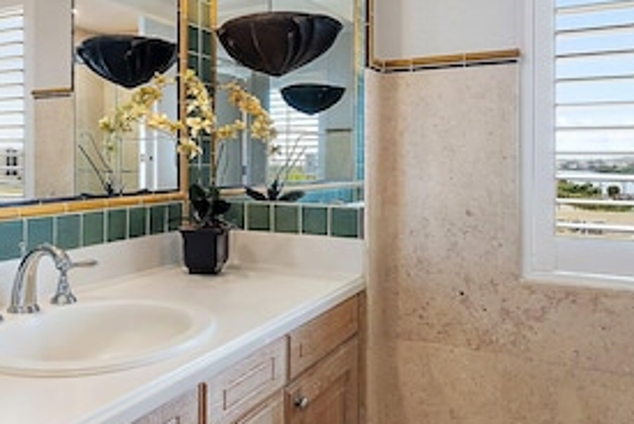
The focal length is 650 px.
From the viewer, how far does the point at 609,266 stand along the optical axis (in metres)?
1.76

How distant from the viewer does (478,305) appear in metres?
1.88

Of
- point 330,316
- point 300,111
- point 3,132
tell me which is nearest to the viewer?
point 3,132

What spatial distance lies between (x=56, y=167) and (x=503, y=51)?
121 cm

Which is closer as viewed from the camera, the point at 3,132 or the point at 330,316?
the point at 3,132

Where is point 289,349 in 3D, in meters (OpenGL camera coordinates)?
(-0.07, -0.31, -1.50)

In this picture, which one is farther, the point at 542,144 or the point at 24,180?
the point at 542,144

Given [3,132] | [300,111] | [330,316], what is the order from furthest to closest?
[300,111], [330,316], [3,132]

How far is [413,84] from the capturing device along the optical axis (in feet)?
6.23

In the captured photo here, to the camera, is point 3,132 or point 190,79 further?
point 190,79

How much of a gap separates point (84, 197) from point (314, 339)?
701mm

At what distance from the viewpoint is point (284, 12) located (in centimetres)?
200

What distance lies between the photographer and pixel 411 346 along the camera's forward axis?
1.96 metres

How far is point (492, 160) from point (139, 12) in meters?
1.09

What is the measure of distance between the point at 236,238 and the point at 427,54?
0.80 meters

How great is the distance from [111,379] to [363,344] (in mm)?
996

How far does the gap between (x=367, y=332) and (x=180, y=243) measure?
618 millimetres

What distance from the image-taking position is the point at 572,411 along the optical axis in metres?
1.82

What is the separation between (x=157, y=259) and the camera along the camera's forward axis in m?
1.91

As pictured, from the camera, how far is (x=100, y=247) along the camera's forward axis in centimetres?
168

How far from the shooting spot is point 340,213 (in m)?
1.91

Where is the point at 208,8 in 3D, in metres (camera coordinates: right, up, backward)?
(-0.36, 0.67, -2.05)

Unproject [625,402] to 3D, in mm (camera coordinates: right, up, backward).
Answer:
(735, -461, -1773)
